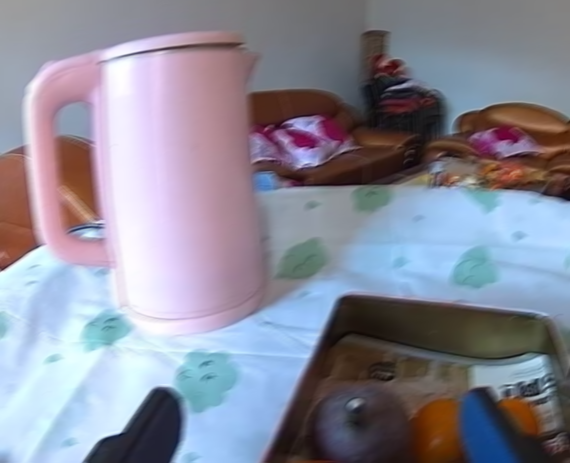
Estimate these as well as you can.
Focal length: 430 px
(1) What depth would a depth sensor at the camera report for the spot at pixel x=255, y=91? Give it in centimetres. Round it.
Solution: 331 cm.
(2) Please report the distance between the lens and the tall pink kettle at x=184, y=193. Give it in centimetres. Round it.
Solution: 31 cm.
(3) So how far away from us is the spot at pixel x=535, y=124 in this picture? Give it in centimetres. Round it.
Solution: 328 cm.
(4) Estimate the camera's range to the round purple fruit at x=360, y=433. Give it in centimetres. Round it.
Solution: 17 cm.
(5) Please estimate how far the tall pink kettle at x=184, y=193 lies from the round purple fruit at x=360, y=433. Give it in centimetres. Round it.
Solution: 21 cm.
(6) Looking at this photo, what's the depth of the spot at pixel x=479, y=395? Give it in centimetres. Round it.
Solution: 10 cm.
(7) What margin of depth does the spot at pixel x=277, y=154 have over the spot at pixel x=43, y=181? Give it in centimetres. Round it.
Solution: 224 cm.
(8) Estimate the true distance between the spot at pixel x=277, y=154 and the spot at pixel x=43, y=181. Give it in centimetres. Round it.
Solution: 228 cm.
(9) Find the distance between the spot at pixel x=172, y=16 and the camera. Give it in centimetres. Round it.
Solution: 257 cm.
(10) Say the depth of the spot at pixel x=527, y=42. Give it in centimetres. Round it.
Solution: 346 cm.
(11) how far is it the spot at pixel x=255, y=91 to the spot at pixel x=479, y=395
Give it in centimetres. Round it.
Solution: 343 cm.
